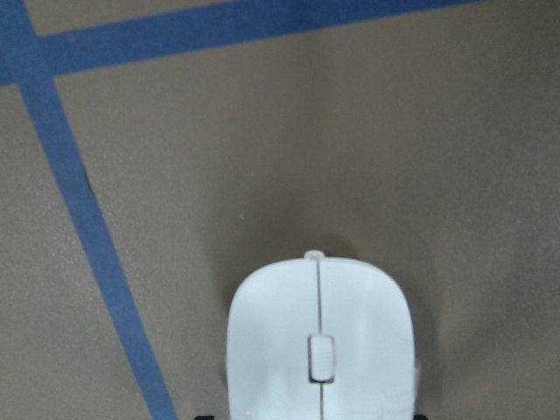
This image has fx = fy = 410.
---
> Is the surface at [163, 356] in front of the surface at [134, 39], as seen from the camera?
no
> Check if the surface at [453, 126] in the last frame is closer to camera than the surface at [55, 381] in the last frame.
yes
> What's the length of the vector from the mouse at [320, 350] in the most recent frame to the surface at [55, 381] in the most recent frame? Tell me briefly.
~10.6 cm
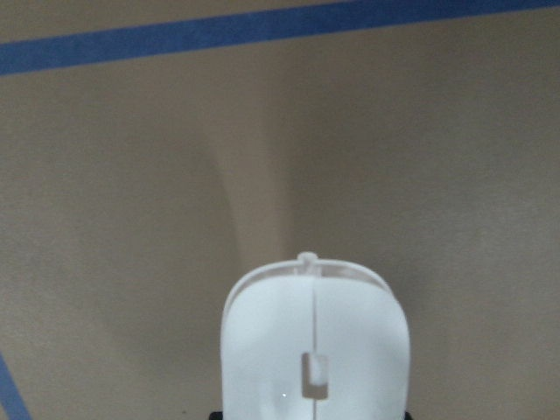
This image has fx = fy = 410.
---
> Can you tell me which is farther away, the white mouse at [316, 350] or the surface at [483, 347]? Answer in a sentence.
That's the surface at [483, 347].
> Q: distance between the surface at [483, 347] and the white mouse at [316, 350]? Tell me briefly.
About 12.7 cm, straight-line.
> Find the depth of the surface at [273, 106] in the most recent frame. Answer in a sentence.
I'd say 15.7 cm.
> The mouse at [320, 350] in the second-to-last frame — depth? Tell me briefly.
Maybe 12.3 cm.
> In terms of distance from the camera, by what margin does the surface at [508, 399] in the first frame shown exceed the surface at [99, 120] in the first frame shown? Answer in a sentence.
It's 4.5 cm deeper.
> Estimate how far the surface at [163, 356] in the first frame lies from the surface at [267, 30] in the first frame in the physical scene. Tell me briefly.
Around 11.9 cm.
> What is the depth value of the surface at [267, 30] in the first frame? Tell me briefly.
Maybe 10.5 cm.
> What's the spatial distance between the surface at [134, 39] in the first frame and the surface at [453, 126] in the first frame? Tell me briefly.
Around 9.1 cm, point to point.
